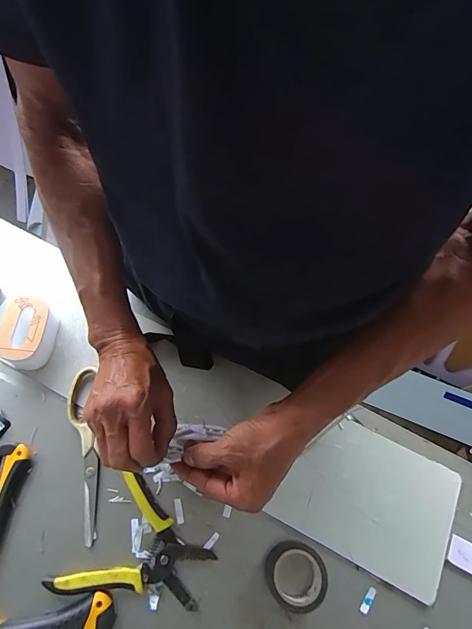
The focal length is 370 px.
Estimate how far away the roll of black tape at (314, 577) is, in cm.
38.5
